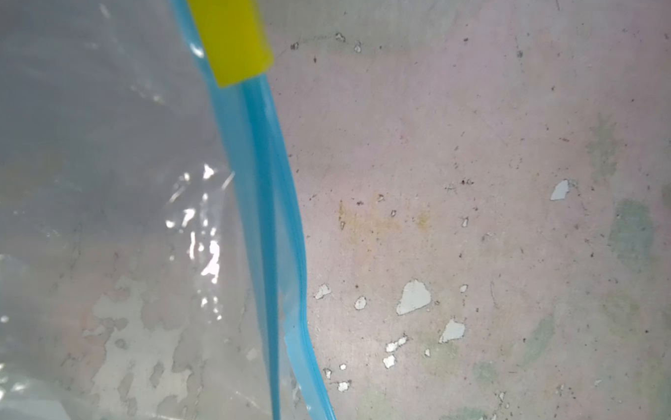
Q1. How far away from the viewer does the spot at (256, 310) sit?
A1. 16.3 cm

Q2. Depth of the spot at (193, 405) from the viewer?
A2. 15.5 cm

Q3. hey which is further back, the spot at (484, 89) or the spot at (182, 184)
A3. the spot at (484, 89)

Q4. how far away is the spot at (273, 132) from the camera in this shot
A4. 15.8 cm

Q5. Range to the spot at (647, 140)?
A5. 23.3 cm

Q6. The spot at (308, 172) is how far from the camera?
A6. 16.6 cm

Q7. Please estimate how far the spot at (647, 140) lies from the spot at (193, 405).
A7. 29.2 cm

